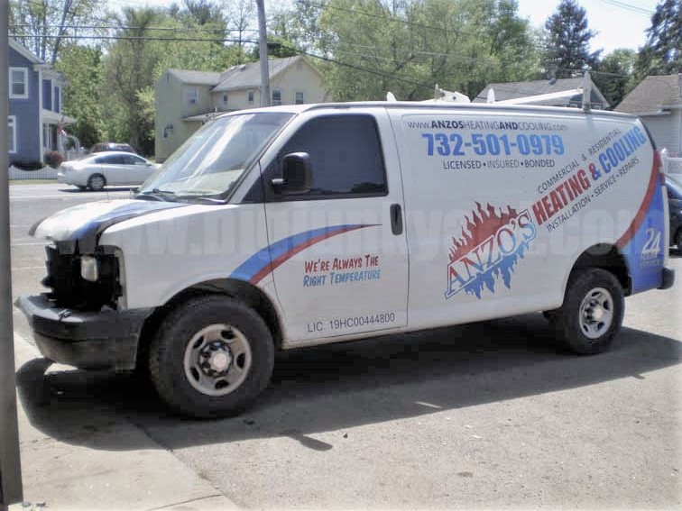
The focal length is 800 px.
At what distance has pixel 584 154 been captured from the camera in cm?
741

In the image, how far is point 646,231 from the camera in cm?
789

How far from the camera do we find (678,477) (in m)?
4.86

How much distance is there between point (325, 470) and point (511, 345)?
12.3ft

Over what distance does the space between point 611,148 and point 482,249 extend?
1955 millimetres

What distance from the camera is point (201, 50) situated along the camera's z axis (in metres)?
76.9

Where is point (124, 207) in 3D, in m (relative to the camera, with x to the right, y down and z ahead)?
(-1.53, -0.34, 5.67)

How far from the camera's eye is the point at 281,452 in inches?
198

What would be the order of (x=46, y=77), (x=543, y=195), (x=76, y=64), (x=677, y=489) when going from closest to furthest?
1. (x=677, y=489)
2. (x=543, y=195)
3. (x=46, y=77)
4. (x=76, y=64)

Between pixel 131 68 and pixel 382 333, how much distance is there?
66.3 meters

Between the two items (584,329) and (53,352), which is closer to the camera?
(53,352)

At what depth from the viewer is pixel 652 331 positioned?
28.7 feet

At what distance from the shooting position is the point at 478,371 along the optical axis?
277 inches

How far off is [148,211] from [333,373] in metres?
2.32

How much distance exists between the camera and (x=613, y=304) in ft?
25.2

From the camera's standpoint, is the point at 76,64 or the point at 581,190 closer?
the point at 581,190

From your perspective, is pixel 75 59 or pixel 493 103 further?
pixel 75 59

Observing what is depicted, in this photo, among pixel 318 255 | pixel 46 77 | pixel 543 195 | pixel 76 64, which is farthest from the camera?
pixel 76 64

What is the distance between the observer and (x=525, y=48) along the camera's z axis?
236ft

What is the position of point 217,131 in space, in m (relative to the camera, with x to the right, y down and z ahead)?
(-1.00, -1.01, 6.46)

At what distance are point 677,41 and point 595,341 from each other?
188 feet

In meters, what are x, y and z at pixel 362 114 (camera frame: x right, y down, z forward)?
(0.17, -1.11, 6.25)

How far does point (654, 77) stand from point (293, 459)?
4345 cm
